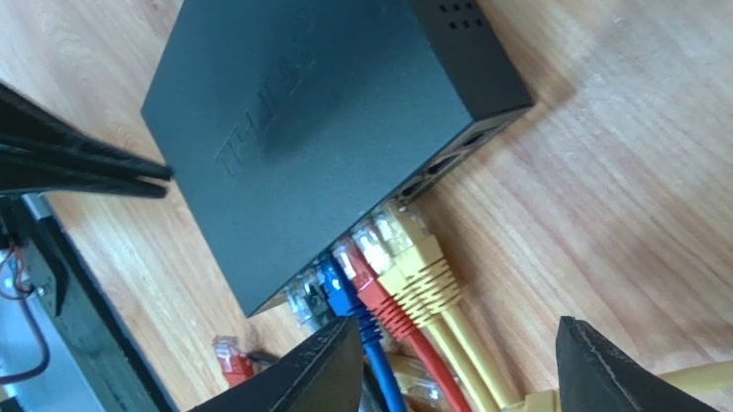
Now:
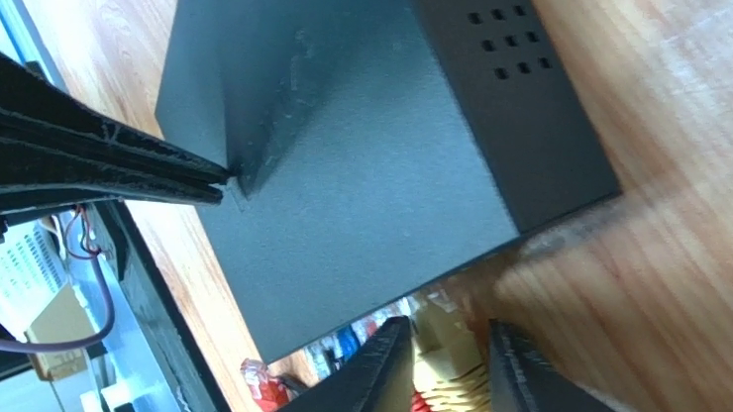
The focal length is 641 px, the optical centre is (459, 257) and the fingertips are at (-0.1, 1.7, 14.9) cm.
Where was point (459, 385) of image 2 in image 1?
[426, 273]
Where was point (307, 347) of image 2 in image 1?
[285, 291]
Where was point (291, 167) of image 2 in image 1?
[285, 123]
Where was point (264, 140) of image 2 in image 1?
[260, 109]
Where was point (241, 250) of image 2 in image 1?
[228, 205]
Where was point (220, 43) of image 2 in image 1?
[221, 36]
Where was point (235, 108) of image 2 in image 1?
[231, 87]
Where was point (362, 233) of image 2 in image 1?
[350, 157]
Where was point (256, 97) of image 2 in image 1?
[255, 75]
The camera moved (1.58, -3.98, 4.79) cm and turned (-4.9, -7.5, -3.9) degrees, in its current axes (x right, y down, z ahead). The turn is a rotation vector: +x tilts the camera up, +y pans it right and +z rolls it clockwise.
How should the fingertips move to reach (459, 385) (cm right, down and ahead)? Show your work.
Match in image 1: (426, 273)
Lens distortion: small
Without the rotation = (426, 273) rotated by (4.9, 7.5, 3.9) degrees = (511, 219)
Parallax in y = 219 - 385 = -166 px
Pixels from centre = 219 - 257 = -38 px
Depth = (focal length * move down - pixels from centre * move ahead) / parallax = (641 * (-3.98) - (-38) * 4.79) / (-166) = (-2551.18 - (-182.02)) / (-166) = -2369.16 / (-166) = 14.3 cm
Right of the camera = (x - centre x) * depth / focal length = (459 - 459) * 14.3 / 641 = 0.0 cm
Down from the camera = (y - centre y) * depth / focal length = (385 - 257) * 14.3 / 641 = 2.9 cm
Offset = (right, down, depth) - fingertips = (0.0, 2.9, 14.3) - (-0.1, 1.7, 14.9) = (0.1, 1.2, -0.6) cm
Between the fingers? yes
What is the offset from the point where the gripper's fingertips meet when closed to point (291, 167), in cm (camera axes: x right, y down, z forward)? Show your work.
Match in image 1: (285, 123)
Lens distortion: small
Without the rotation = (285, 123) rotated by (4.9, 7.5, 3.9) degrees = (381, 60)
Parallax in y = 60 - 167 = -107 px
Pixels from centre = 60 - 257 = -197 px
Depth = (focal length * move down - pixels from centre * move ahead) / parallax = (641 * (-3.98) - (-197) * 4.79) / (-107) = (-2551.18 - (-943.63)) / (-107) = -1607.55 / (-107) = 15.0 cm
Right of the camera = (x - centre x) * depth / focal length = (291 - 459) * 15.0 / 641 = -3.9 cm
Down from the camera = (y - centre y) * depth / focal length = (167 - 257) * 15.0 / 641 = -2.1 cm
Offset = (right, down, depth) - fingertips = (-3.9, -2.1, 15.0) - (-0.1, 1.7, 14.9) = (-3.8, -3.8, 0.1) cm
Between the fingers? no
